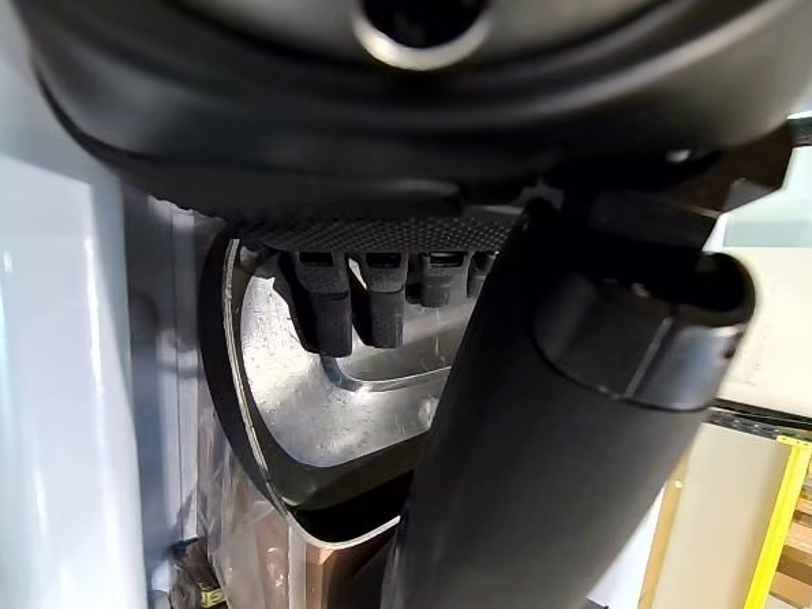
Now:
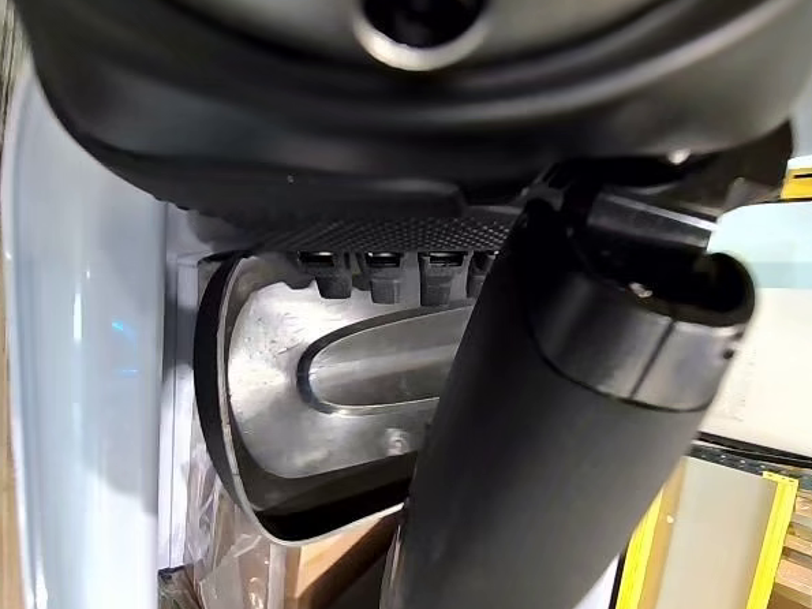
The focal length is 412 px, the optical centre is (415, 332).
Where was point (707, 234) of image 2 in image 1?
on the gripper
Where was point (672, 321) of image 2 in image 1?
on the gripper
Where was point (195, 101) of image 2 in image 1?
on the gripper
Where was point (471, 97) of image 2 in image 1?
on the gripper
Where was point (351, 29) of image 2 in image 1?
on the gripper
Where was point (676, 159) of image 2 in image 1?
on the gripper
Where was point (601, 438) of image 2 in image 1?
on the gripper
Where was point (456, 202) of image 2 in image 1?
on the gripper
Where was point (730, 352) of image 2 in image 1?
on the gripper
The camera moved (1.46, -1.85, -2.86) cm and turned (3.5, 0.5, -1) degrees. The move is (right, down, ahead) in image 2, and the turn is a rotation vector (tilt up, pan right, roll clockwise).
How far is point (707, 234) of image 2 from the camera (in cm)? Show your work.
Match in image 1: it moves with the camera, so can't triangulate
Estimated depth ≈ 6.0 cm
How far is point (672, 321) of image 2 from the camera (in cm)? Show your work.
Match in image 1: it moves with the camera, so can't triangulate
Estimated depth ≈ 5.4 cm
